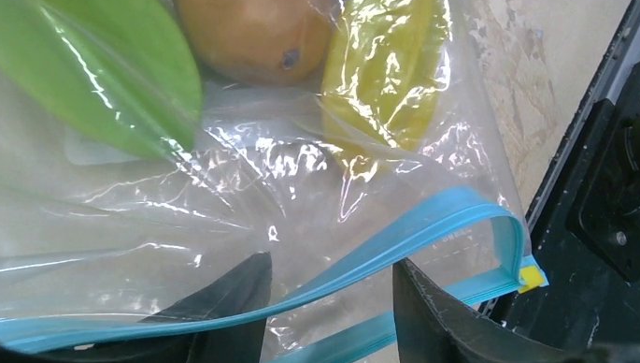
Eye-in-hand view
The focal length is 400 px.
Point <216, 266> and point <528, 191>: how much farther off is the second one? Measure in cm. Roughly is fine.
8 centimetres.
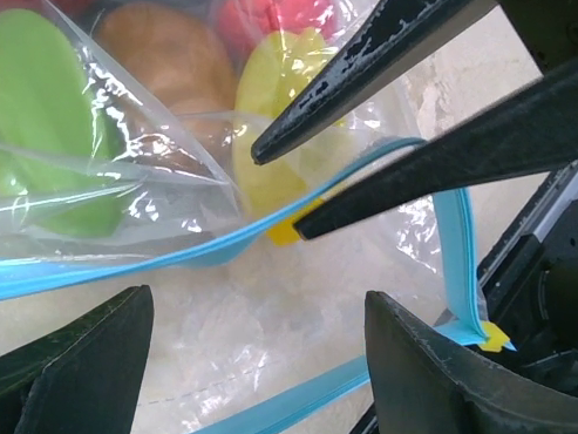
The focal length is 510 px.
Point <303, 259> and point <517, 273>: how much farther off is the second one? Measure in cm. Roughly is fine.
8 centimetres.
